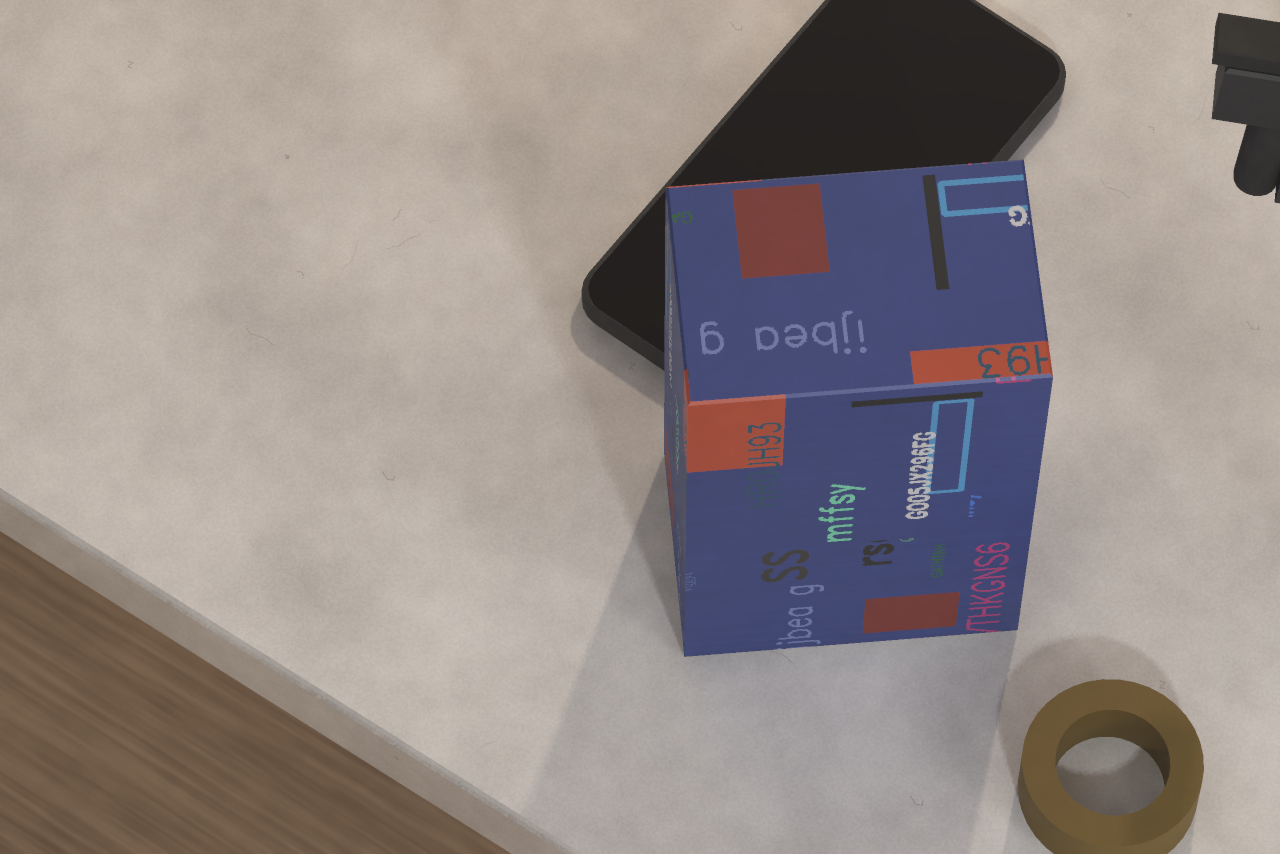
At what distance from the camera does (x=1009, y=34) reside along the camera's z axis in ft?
5.57

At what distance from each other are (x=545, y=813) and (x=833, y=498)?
135 millimetres

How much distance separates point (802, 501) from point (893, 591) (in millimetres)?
68

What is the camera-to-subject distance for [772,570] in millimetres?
1567

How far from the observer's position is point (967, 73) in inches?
66.57

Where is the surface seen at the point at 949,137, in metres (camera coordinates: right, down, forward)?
(0.092, -0.086, 1.681)

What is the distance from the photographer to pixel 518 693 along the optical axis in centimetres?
161.0

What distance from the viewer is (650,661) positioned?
1.61 m

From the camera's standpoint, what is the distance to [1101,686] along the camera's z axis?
5.216 feet

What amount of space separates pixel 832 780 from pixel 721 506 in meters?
0.11

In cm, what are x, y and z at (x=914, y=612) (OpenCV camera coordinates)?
(7.7, 5.2, 160.0)

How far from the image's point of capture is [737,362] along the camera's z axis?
4.846 feet

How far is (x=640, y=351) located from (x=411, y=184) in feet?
0.29

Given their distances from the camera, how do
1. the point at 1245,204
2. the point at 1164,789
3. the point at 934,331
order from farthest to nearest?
the point at 1245,204, the point at 1164,789, the point at 934,331

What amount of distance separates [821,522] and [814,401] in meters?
0.07

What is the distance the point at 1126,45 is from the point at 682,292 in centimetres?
26.9

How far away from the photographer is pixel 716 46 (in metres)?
1.71

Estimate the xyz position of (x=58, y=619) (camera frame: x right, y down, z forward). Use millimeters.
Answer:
(-246, 81, 2401)

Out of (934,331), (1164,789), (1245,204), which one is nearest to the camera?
(934,331)

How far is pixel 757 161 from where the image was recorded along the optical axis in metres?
1.68

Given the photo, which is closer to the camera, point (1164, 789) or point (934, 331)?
point (934, 331)

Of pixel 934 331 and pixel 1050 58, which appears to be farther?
pixel 1050 58
